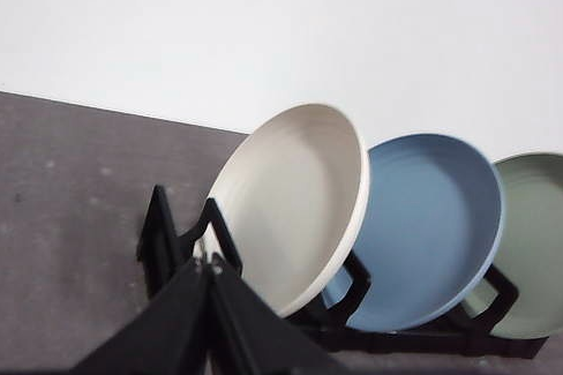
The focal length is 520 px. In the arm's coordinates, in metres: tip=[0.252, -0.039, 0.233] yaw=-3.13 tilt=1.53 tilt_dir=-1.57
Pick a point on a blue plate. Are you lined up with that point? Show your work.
Blue plate: at (430, 227)
Going straight down, the gripper lands: below the image
Error right in the image ≈ 0.240 m
Error up in the image ≈ 0.306 m
Image right, in the arm's axes = (cos(yaw), sin(yaw)) = (cos(-3.13), sin(-3.13)) = (-1.000, -0.012)
Image up, in the arm's axes = (-sin(yaw), cos(yaw)) = (0.012, -1.000)
Move = error right * image right + error up * image up = 0.240 * (-1.000, -0.012) + 0.306 * (0.012, -1.000) = (-0.236, -0.309) m
Goal = tip + move = (0.252, -0.039) + (-0.236, -0.309) = (0.016, -0.348) m
Length of the move = sqrt((-0.236)^2 + (-0.309)^2) = 0.389 m
Lined up (within 0.02 m)? 0.389 >= 0.02, so no
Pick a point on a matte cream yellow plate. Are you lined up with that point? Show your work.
Matte cream yellow plate: at (297, 199)
Going straight down, the gripper lands: below the image
Error right in the image ≈ 0.113 m
Error up in the image ≈ 0.305 m
Image right, in the arm's axes = (cos(yaw), sin(yaw)) = (cos(-3.13), sin(-3.13)) = (-1.000, -0.012)
Image up, in the arm's axes = (-sin(yaw), cos(yaw)) = (0.012, -1.000)
Move = error right * image right + error up * image up = 0.113 * (-1.000, -0.012) + 0.305 * (0.012, -1.000) = (-0.109, -0.306) m
Goal = tip + move = (0.252, -0.039) + (-0.109, -0.306) = (0.143, -0.345) m
Length of the move = sqrt((-0.109)^2 + (-0.306)^2) = 0.325 m
Lined up (within 0.02 m)? 0.325 >= 0.02, so no
